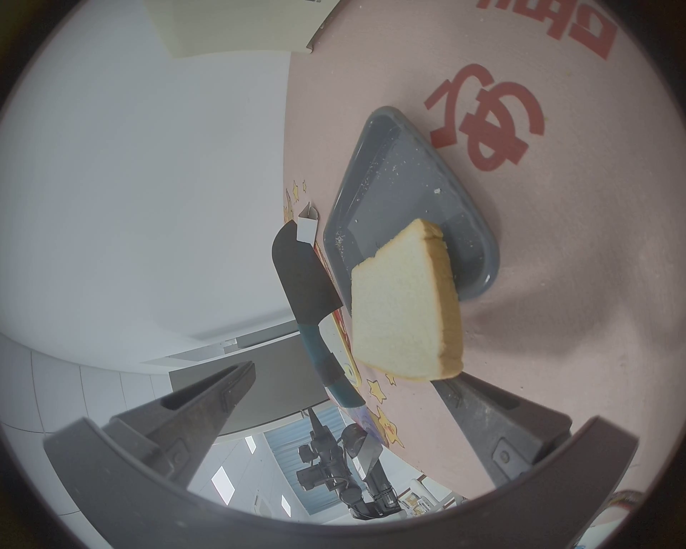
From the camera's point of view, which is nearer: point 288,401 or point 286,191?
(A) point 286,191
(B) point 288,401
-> A
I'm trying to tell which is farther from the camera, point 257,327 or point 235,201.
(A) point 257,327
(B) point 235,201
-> A
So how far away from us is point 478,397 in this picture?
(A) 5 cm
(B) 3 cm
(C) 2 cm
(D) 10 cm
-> A
